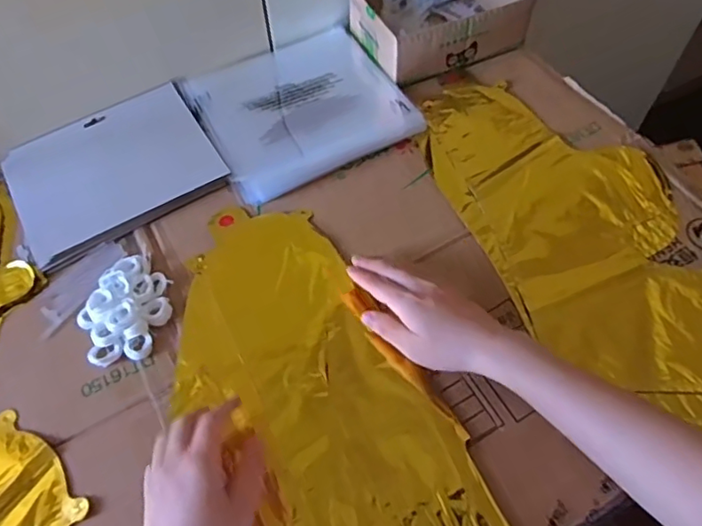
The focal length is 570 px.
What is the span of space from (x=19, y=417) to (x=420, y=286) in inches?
13.95

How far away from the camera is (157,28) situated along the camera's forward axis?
654 mm

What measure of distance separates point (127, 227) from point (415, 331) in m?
0.32

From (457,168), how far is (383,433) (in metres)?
0.29

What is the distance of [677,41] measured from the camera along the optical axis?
1.22 m

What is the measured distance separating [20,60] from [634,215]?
663 mm

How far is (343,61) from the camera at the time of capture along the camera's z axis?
694 millimetres

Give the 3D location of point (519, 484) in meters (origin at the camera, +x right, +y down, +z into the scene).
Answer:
(0.132, 0.173, 0.459)

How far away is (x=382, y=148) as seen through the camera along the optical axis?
2.048 feet

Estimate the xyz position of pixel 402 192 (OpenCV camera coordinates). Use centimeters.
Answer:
(5.3, -7.5, 59.1)

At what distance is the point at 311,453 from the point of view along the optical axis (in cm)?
46.7

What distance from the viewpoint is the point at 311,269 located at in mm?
540

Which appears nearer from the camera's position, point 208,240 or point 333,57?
point 208,240

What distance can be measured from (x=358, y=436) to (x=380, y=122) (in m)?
0.34

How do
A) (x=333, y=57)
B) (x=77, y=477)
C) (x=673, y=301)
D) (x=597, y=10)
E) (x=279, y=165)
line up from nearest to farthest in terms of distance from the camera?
(x=77, y=477), (x=673, y=301), (x=279, y=165), (x=333, y=57), (x=597, y=10)

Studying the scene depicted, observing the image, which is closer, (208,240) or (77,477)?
(77,477)

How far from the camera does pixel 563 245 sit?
0.55 metres

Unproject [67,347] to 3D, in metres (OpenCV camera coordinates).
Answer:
(-0.255, 0.075, 0.510)

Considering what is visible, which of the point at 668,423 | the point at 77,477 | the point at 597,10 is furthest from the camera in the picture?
the point at 597,10

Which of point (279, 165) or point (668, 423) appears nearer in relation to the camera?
point (668, 423)

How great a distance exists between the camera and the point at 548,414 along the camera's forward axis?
43.6cm

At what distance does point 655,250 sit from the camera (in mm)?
560

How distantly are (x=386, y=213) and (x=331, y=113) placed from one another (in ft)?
0.48
